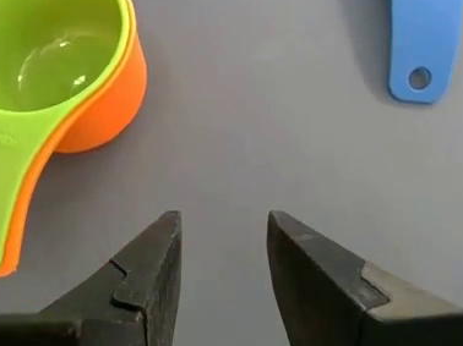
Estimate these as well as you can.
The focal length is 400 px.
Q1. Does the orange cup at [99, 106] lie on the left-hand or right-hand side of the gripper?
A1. left

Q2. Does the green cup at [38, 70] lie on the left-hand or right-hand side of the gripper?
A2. left

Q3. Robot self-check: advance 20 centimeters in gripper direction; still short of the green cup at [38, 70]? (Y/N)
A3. N

